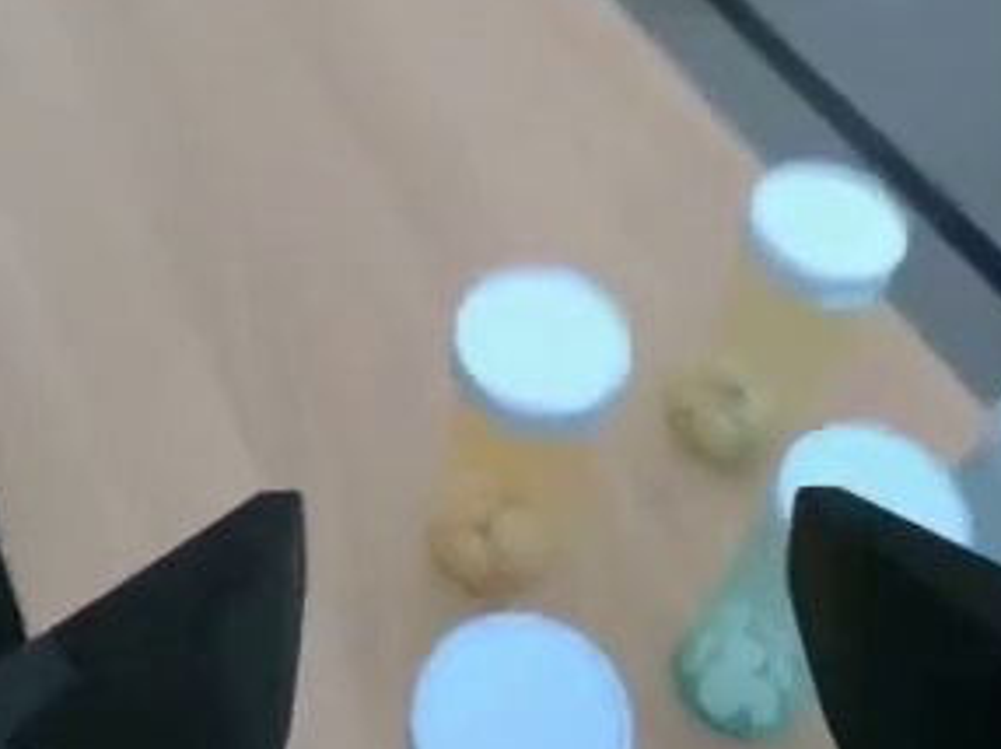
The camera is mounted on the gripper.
- Tell me the width of the bottle at pixel (824, 250) in the real world.
- 2.3 cm.
- From the camera, how far is the bottle at pixel (824, 250)?
- 18.6 cm.
- Quick one: depth of the round white cap at pixel (519, 719)?
- 13.2 cm.
